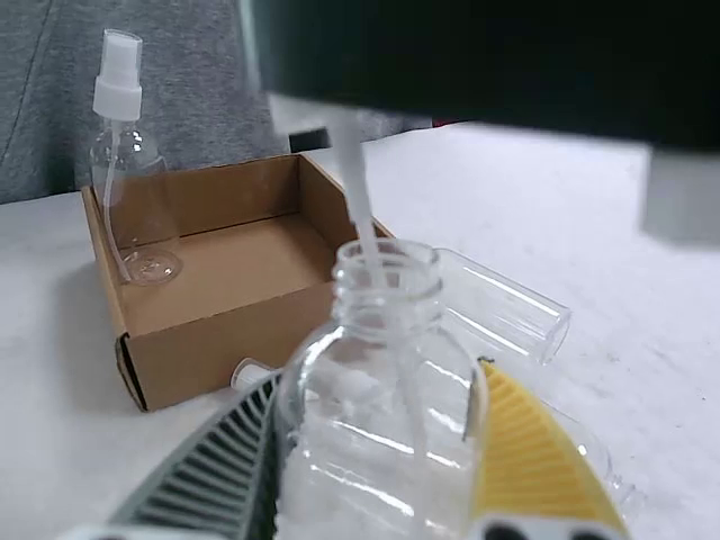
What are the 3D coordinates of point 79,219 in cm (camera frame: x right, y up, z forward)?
(-25.1, 4.4, 45.3)

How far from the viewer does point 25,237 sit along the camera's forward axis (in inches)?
16.99

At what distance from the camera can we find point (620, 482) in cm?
27.2

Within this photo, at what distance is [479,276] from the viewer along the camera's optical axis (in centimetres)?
41.2

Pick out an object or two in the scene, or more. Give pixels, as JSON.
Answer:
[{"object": "bottle", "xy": [377, 417]}]

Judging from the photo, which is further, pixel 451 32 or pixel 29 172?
pixel 29 172

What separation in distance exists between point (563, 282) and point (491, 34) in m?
0.378

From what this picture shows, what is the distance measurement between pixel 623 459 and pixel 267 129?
41.9cm

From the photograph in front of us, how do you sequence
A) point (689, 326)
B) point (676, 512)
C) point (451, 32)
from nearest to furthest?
1. point (451, 32)
2. point (676, 512)
3. point (689, 326)

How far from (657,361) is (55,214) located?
498 millimetres

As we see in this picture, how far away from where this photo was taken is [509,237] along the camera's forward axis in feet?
1.516

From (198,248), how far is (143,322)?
90 mm

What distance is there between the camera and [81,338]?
33.7 cm

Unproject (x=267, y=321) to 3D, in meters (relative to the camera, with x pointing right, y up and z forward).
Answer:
(-0.055, -0.030, 0.291)

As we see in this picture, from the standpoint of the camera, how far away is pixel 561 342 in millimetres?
349

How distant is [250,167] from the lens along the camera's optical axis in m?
0.417

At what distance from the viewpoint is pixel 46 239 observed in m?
0.431

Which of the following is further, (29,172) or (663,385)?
(29,172)
